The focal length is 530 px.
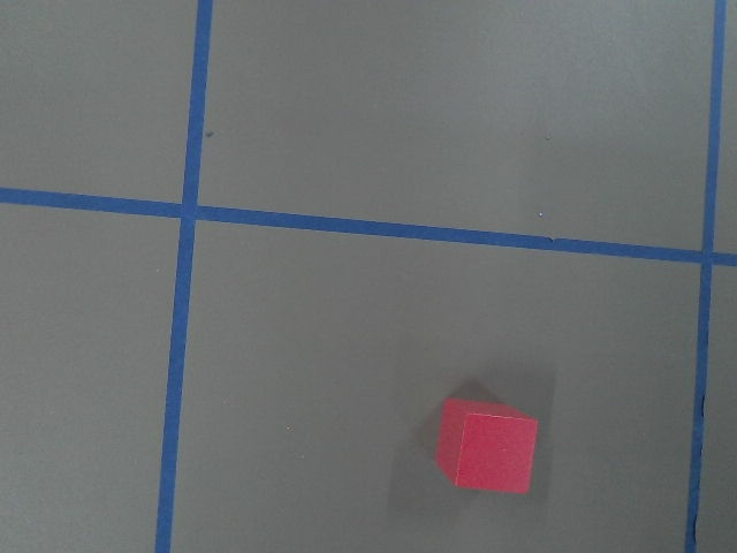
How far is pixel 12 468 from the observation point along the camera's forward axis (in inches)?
13.95

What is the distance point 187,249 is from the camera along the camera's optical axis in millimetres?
372

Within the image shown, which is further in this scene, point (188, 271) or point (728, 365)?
point (728, 365)

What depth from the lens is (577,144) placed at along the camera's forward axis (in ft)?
1.360

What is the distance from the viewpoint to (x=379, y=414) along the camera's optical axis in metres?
0.390

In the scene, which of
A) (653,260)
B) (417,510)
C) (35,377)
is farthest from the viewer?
(653,260)

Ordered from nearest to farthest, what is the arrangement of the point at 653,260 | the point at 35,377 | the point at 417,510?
the point at 35,377 < the point at 417,510 < the point at 653,260

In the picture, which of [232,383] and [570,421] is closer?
[232,383]

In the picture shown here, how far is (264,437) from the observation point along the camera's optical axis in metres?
0.379

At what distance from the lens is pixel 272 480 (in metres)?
0.379

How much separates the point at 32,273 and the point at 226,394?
0.152 meters

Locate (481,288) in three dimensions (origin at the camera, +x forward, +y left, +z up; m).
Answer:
(0.402, -0.085, -0.007)

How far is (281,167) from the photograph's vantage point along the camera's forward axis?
1.253 ft

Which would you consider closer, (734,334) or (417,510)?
(417,510)

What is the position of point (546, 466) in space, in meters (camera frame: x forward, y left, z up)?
(0.409, -0.136, -0.143)

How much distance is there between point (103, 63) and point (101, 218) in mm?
106

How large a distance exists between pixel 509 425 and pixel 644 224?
0.200m

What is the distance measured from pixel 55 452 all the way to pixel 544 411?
1.144 feet

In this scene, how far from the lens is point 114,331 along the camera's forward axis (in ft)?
1.196

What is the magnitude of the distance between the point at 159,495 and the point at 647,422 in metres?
0.370

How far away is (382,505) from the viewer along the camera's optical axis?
39.0cm

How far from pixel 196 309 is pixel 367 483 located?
17.5 centimetres

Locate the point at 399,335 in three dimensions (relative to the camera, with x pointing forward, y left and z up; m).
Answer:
(0.393, -0.022, -0.042)
